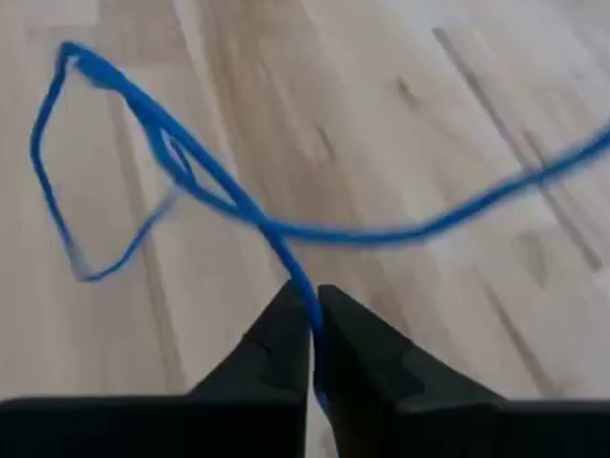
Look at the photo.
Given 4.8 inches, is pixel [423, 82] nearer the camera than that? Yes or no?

no

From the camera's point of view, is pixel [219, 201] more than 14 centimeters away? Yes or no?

yes

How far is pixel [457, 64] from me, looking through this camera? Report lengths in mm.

314 millimeters.

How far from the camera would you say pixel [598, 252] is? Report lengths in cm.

The depth is 26.1 centimeters.

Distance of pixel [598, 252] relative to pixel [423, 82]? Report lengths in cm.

The distance is about 14.3 centimeters.

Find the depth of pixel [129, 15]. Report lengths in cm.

Roughly 26.0 centimeters from the viewpoint.

